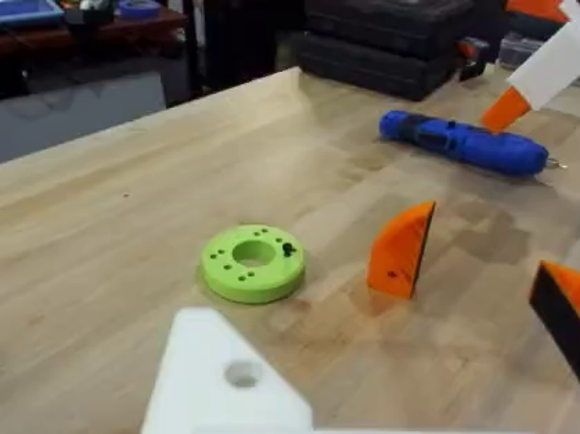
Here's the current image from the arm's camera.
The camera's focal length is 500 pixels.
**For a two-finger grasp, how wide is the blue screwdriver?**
About 4.6 centimeters

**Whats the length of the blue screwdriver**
About 20.8 centimeters

